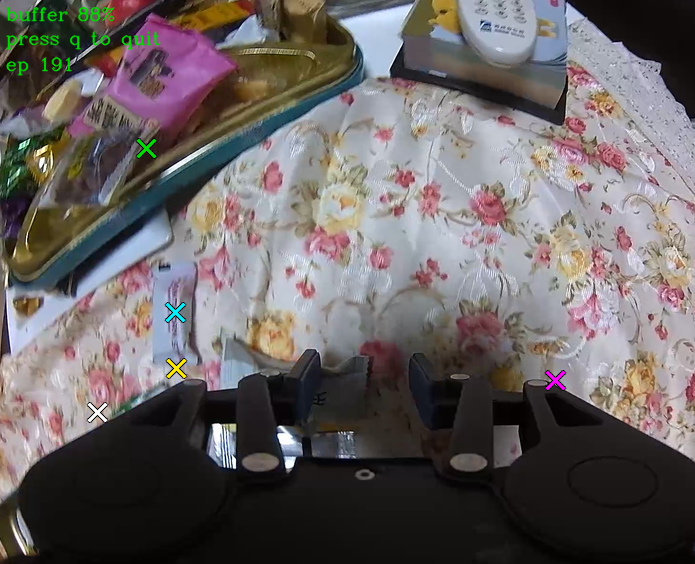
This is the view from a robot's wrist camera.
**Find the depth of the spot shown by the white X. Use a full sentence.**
The camera is 0.197 m from the spot shown by the white X.

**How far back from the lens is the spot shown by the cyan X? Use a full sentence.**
The camera is 0.190 m from the spot shown by the cyan X.

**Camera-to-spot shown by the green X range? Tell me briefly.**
Maybe 0.169 m.

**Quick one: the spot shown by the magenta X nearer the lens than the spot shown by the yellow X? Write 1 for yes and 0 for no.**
1

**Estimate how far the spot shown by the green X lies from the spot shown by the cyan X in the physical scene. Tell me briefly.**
My estimate is 0.097 m.

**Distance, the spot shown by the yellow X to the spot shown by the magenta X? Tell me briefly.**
About 0.216 m.

